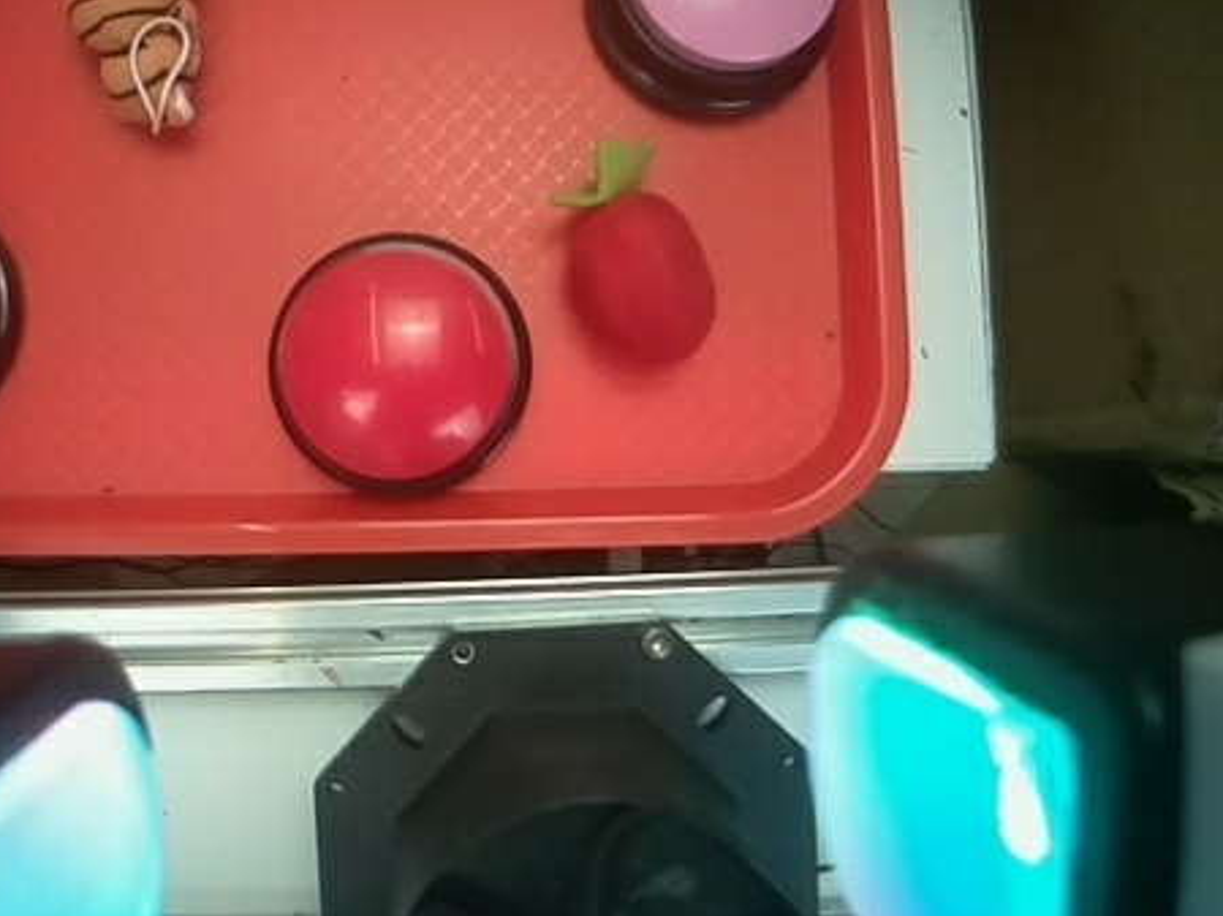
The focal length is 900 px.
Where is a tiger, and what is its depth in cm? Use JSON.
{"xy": [142, 20], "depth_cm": 27.3}
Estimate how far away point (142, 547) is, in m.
0.29
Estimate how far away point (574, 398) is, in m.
0.30
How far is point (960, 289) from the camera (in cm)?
31.6
